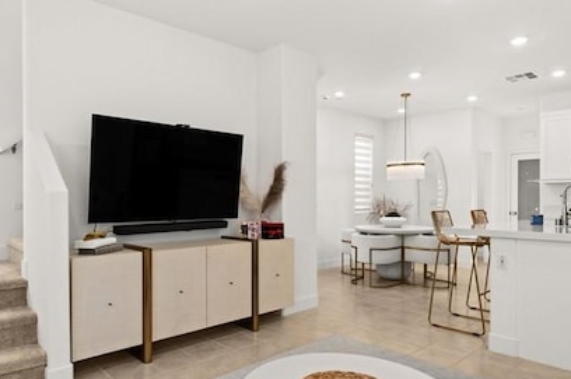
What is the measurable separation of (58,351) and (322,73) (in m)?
4.39

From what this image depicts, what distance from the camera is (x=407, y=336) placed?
12.5 feet

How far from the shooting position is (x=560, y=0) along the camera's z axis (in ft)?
12.2

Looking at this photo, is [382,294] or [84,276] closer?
[84,276]

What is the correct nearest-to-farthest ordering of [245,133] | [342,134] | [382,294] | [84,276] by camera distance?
[84,276]
[245,133]
[382,294]
[342,134]

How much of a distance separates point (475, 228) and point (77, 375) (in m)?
3.41

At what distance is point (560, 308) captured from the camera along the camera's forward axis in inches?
124

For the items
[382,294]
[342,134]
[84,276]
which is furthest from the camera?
[342,134]

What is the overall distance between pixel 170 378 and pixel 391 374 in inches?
62.4

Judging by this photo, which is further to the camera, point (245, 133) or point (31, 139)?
point (245, 133)

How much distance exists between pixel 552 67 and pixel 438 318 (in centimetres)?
347

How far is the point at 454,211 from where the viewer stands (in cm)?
814

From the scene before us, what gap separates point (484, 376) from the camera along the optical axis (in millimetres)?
2973

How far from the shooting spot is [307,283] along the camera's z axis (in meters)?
4.68

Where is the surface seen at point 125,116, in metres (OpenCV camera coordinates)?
(-1.43, -0.64, 3.60)

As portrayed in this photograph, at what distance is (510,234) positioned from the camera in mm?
3381

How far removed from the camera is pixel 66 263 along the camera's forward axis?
8.60 ft

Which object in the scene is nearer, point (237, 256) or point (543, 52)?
point (237, 256)

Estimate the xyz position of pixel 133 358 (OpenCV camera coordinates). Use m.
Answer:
(-1.22, 1.35, 3.15)

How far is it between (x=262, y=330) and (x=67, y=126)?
2504 millimetres

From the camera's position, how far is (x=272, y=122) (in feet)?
15.0

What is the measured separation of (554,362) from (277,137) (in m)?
3.07

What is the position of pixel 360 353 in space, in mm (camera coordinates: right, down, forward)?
(586, 1314, 3321)
